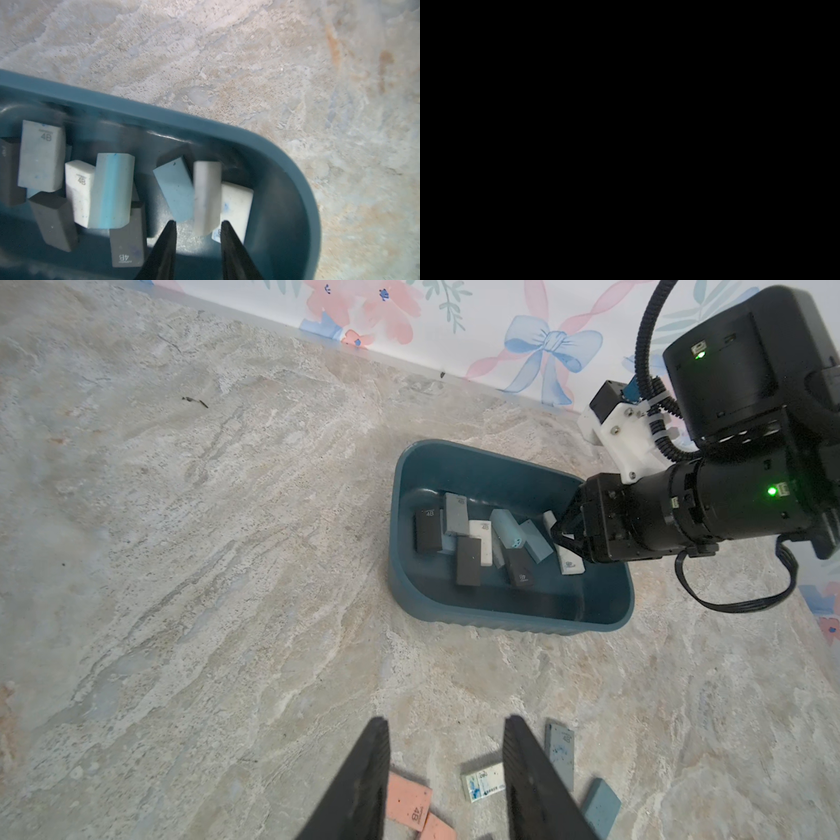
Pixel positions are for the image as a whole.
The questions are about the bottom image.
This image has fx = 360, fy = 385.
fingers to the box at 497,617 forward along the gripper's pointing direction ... 0.16 meters
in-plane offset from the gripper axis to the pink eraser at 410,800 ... left by 0.03 meters / down by 0.19 meters
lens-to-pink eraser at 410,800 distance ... 0.25 meters
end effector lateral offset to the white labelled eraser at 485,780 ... right by 0.03 meters
